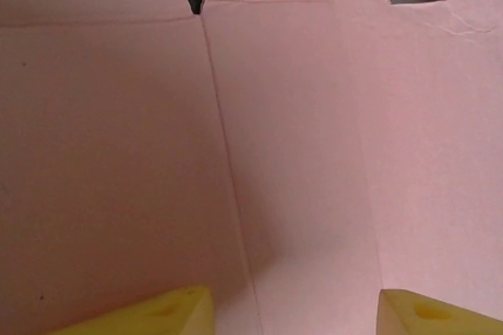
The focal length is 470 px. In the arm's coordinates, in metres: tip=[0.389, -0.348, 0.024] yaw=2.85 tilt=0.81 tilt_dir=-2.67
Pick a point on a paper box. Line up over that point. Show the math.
Paper box: pixel (301, 148)
Spot straight below the gripper: (258, 296)
Offset right in the image: about 0.012 m
Offset up in the image: about 0.034 m
Image right, in the arm's axes = (cos(yaw), sin(yaw)) = (cos(2.85), sin(2.85)) = (-0.958, 0.287)
Image up, in the arm's axes = (-sin(yaw), cos(yaw)) = (-0.287, -0.958)
Move = offset right * image right + offset up * image up = 0.012 * (-0.958, 0.287) + 0.034 * (-0.287, -0.958) = (-0.021, -0.029) m
Goal = tip + move = (0.389, -0.348) + (-0.021, -0.029) = (0.368, -0.377) m
Distance to move = sqrt((-0.021)^2 + (-0.029)^2) = 0.036 m
Already lined up (within 0.02 m)? 0.036 >= 0.02, so no
